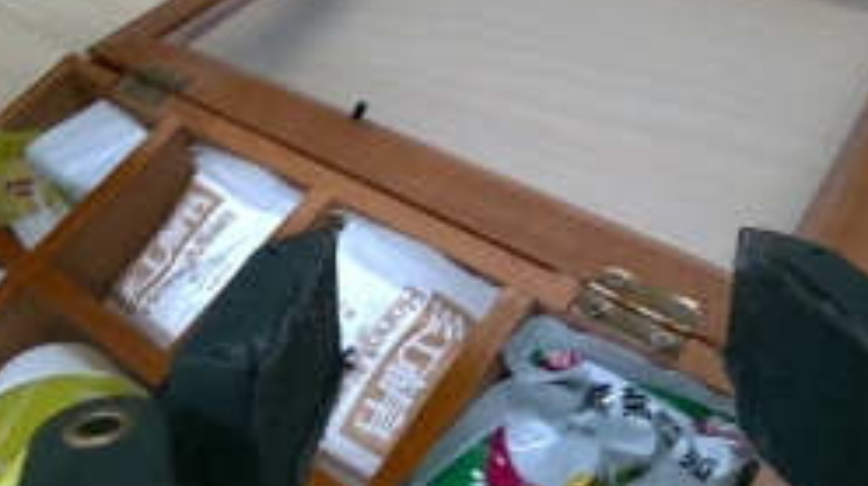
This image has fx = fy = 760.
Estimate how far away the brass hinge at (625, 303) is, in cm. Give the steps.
Actual size ≈ 2.5 cm
Opposite edges: (584, 286), (691, 332)
Size in the image = √((691 - 584)² + (332 - 286)²) = 116 px
Depth = focal length × actual size / size in the image = 760 × 2.5 / 116 = 16.4 cm
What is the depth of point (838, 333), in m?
0.068
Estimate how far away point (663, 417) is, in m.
0.154
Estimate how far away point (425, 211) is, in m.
0.193
